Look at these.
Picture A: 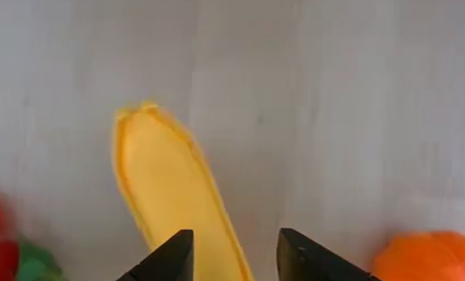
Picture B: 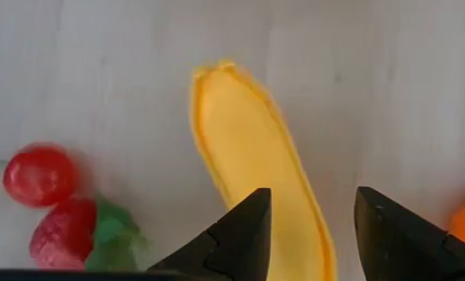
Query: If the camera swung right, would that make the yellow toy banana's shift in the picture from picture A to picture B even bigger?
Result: No.
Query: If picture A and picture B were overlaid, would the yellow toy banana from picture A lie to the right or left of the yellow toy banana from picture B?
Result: Left.
